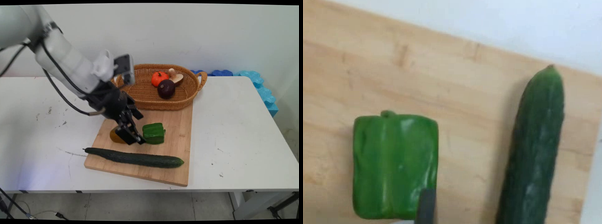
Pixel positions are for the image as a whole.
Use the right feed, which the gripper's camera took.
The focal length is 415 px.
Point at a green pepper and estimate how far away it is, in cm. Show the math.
Pixel: (395, 166)
Edges: (353, 165), (437, 165)
Span in the image = 437 - 353 = 84 px
Actual span ≈ 6.0 cm
Distance = focal length × actual span / span in the image = 415 × 6.0 / 84 = 29.6 cm
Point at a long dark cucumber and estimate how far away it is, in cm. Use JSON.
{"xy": [532, 166], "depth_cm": 31.9}
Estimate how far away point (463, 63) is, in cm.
38.2
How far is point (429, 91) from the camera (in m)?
0.37
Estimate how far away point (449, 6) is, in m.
0.40
